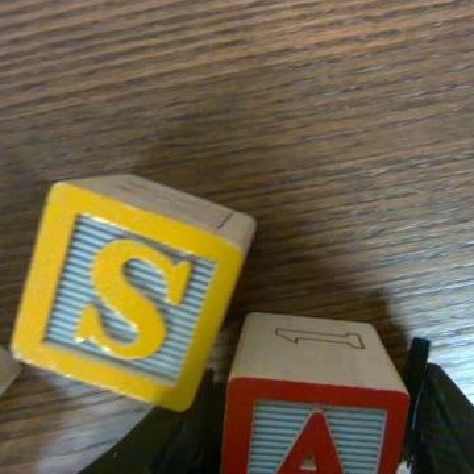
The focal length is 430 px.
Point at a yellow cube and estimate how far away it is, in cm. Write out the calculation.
Location: (141, 248)
Endpoints: (35, 253), (223, 317)
Size in the image = √((223 − 35)² + (317 − 253)²) = 199 px
Physical size ≈ 3.1 cm
Distance = focal length × physical size ÷ size in the image = 430 × 3.1 ÷ 199 = 6.7 cm
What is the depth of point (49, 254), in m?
0.065
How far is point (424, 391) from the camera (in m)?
0.081
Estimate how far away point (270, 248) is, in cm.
9.8
